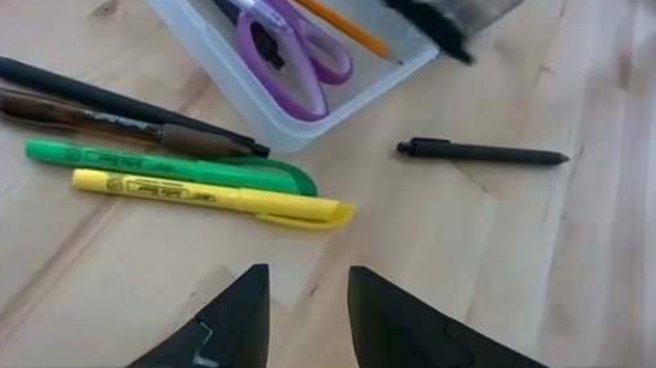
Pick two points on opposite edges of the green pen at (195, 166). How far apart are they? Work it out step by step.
True span ≈ 13.7 cm
Endpoints: (25, 146), (311, 180)
Span in pixels = sqrt((311 - 25)^2 + (180 - 146)^2) = 288 px
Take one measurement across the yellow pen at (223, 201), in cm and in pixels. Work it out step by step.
True span ≈ 13.8 cm
Endpoints: (72, 180), (350, 219)
Span in pixels = sqrt((350 - 72)^2 + (219 - 180)^2) = 281 px
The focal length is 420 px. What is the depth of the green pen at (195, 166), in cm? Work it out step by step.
Distance from the camera = focal length * true span / span in pixels = 420 * 13.7 / 288 = 20.0 cm
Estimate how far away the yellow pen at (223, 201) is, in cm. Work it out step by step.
Distance from the camera = focal length * true span / span in pixels = 420 * 13.8 / 281 = 20.6 cm
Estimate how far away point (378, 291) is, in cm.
8.7
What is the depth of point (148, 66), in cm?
22.8
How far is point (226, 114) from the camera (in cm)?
23.2
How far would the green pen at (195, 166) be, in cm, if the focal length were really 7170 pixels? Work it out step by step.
Distance from the camera = focal length * true span / span in pixels = 7170 * 13.7 / 288 = 341.1 cm
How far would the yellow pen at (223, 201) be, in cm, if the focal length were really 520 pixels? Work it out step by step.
Distance from the camera = focal length * true span / span in pixels = 520 * 13.8 / 281 = 25.5 cm
